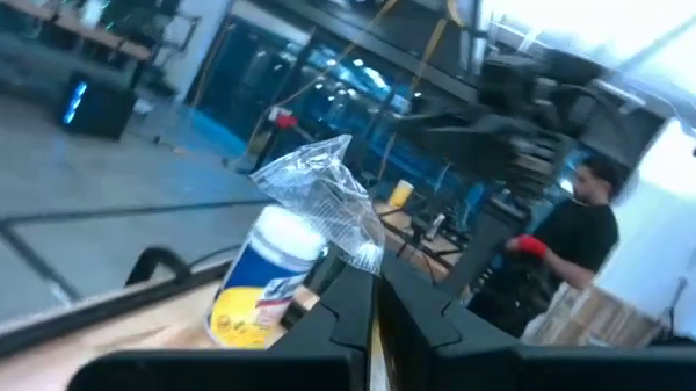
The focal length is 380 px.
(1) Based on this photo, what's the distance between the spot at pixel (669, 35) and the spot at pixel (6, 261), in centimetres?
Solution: 461.4 centimetres.
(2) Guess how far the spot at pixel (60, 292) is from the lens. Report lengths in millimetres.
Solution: 1593 millimetres.
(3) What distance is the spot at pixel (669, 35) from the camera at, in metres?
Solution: 3.051 metres.
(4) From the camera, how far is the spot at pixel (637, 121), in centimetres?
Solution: 408.9 centimetres.
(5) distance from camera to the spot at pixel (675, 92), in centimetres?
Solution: 351.6 centimetres.
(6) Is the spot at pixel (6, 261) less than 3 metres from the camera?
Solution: Yes.
